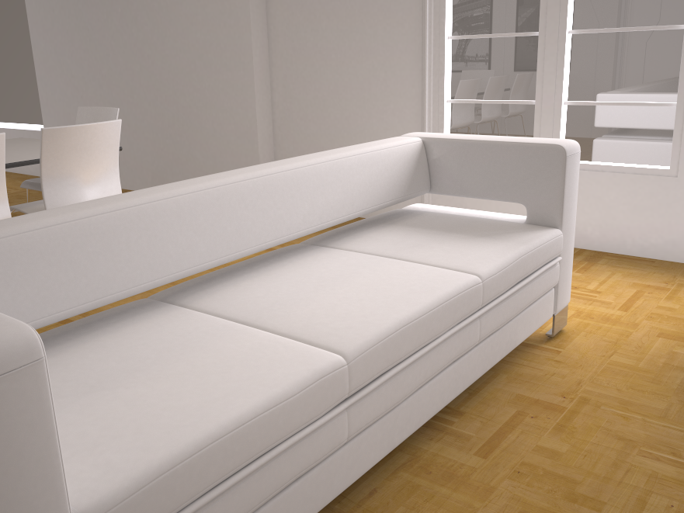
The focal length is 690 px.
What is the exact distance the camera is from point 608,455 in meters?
2.17

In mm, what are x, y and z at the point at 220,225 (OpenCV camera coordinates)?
(-382, -98, 2159)

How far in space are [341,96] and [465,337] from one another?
328cm

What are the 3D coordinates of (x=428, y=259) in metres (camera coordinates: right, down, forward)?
(0.30, 0.01, 2.44)

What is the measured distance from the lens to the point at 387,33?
480 centimetres

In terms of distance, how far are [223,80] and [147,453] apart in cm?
472

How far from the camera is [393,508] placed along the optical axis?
194cm

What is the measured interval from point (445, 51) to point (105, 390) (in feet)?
12.1

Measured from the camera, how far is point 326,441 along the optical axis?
170 cm

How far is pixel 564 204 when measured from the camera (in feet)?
9.33

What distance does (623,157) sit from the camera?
13.5ft

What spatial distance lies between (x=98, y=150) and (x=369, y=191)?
5.58ft

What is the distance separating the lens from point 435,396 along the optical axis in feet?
7.10

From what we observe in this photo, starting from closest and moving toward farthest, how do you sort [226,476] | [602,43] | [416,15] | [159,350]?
[226,476], [159,350], [602,43], [416,15]

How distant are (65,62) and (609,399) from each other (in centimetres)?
626

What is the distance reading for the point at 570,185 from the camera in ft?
9.37

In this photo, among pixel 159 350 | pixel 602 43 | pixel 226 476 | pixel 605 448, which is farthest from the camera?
pixel 602 43

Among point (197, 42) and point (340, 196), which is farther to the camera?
point (197, 42)

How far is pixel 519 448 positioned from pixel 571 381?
1.81ft

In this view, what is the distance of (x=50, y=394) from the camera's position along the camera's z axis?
1070mm

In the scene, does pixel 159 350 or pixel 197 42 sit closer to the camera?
pixel 159 350

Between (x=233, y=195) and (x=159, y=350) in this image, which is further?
(x=233, y=195)

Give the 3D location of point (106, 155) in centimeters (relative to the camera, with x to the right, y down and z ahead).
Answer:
(-129, -55, 373)
